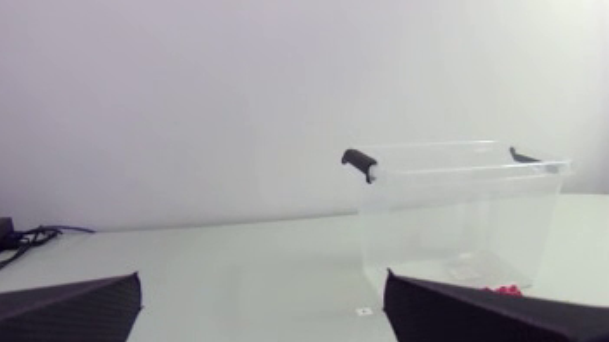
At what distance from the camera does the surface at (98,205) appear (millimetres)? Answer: 747 millimetres
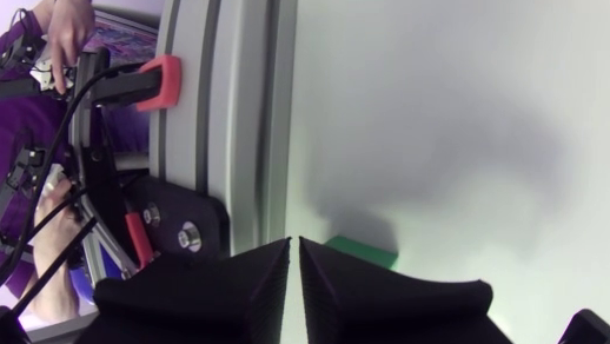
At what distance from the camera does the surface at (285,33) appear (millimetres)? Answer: 121 millimetres
